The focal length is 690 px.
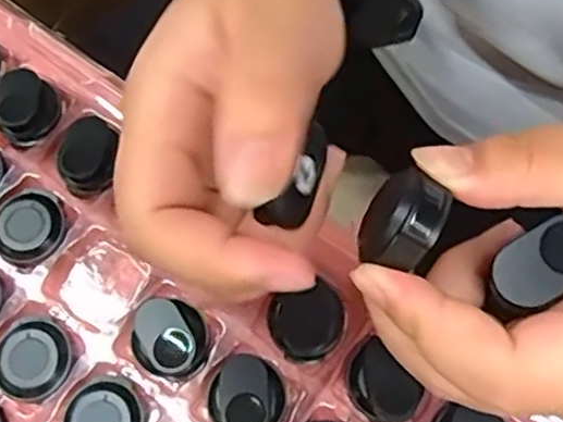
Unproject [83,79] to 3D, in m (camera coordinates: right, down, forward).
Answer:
(-0.088, -0.059, 0.304)

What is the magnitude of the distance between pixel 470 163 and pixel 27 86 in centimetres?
19.5

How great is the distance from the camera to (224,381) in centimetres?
25.6

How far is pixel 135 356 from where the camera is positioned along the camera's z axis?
0.27 metres

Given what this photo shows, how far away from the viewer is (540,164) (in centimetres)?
17.2

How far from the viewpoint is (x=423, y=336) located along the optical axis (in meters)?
0.17

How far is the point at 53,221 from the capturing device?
28.1 cm

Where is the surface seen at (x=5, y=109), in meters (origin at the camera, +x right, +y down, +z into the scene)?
(-0.114, -0.043, 0.284)

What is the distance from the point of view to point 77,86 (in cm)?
30.1

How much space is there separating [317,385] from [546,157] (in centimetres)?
13.0

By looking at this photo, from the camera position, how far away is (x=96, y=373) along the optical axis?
0.26 metres

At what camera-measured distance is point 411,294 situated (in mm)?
170

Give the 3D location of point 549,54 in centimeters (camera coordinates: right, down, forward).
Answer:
(12.0, -7.0, 30.3)

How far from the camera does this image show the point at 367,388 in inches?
10.12
